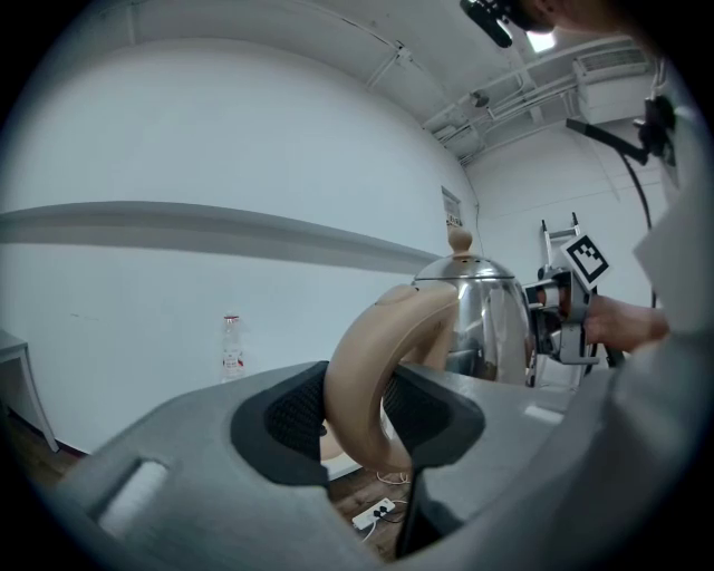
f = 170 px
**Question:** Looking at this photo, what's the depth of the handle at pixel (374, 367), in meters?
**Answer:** 0.075 m

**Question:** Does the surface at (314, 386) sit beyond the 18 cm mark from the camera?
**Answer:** no

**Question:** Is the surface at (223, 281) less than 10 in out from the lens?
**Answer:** no

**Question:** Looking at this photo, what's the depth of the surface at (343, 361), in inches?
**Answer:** 3.1 in

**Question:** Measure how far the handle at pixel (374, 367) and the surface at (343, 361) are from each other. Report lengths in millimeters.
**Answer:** 16 mm

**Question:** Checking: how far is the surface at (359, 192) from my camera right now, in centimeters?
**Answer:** 85.1 cm

